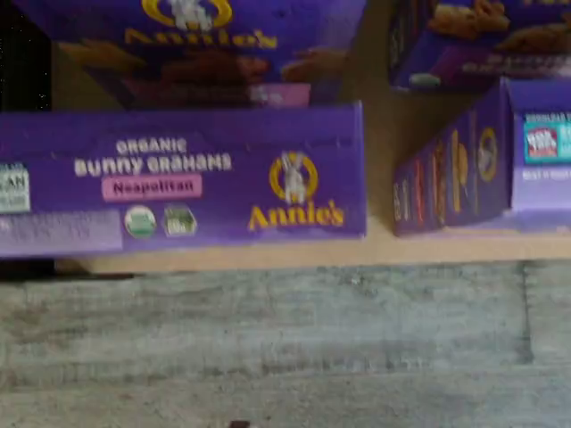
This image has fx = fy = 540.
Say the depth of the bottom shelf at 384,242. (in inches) That's 14.8 inches.
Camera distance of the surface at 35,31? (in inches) I'd say 14.0 inches.
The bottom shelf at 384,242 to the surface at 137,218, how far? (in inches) I get 9.2 inches.
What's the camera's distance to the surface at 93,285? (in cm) Around 44.5 centimetres.
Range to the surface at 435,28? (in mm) Approximately 279 millimetres.
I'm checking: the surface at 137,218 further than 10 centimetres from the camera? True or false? true
